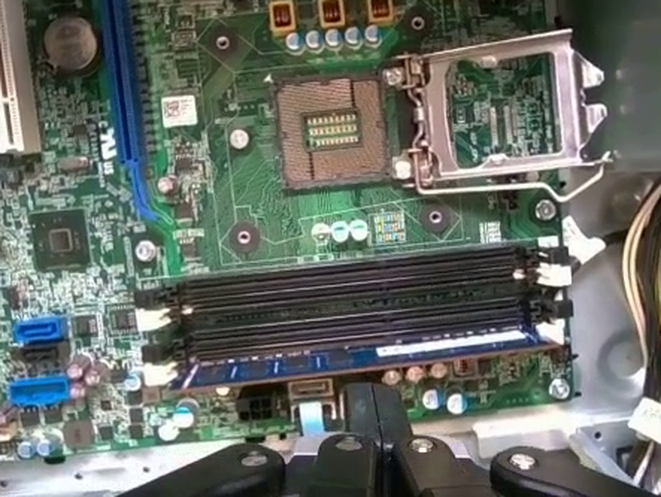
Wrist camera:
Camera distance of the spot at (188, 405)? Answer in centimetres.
23.9 centimetres
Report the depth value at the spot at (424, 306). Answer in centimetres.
23.1 centimetres
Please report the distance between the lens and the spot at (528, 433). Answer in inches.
9.8 inches
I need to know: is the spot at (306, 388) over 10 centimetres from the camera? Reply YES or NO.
YES
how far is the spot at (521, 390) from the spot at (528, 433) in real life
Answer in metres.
0.022 metres
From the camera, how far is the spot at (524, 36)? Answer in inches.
8.8 inches
